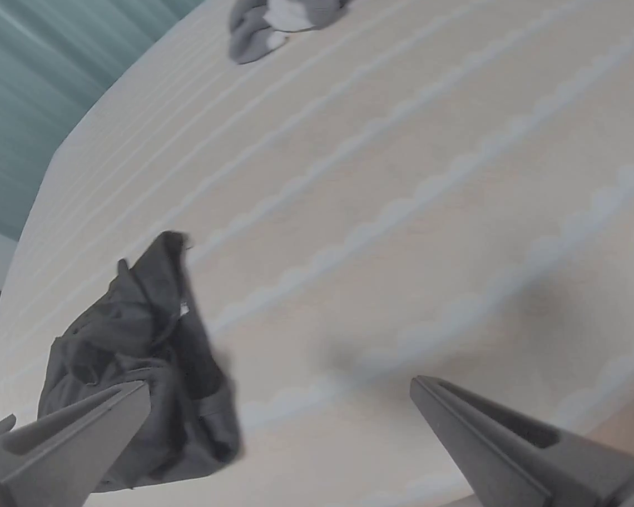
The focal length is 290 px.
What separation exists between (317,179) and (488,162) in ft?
0.409

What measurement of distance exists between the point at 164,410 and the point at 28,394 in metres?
0.428

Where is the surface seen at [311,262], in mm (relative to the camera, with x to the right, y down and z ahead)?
(-4, 6, 201)

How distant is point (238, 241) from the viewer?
239mm

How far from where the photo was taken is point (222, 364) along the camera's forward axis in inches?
7.80

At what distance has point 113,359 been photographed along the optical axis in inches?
8.00

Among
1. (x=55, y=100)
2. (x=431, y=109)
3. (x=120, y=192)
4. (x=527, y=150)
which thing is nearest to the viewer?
(x=527, y=150)

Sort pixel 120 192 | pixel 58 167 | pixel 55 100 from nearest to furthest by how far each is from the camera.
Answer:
pixel 120 192, pixel 58 167, pixel 55 100

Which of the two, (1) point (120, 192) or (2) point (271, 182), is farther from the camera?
(1) point (120, 192)

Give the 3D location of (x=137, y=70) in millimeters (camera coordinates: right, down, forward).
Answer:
(-629, -668, 802)

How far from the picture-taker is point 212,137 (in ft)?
1.065

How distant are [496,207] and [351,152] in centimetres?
11.5

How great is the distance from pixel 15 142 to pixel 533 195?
2259 mm

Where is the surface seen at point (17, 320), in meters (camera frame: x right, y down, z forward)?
(-0.692, 0.169, 0.450)

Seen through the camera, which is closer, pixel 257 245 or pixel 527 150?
pixel 527 150

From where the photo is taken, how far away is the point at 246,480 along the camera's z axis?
15.6cm

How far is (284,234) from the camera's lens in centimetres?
22.1

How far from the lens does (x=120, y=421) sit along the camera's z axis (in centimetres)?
6.5

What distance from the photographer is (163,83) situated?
1.761 feet

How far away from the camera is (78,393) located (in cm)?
21.0

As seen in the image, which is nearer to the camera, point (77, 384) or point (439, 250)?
point (439, 250)

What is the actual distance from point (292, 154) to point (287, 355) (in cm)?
16.9

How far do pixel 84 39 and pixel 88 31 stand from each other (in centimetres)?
4.2
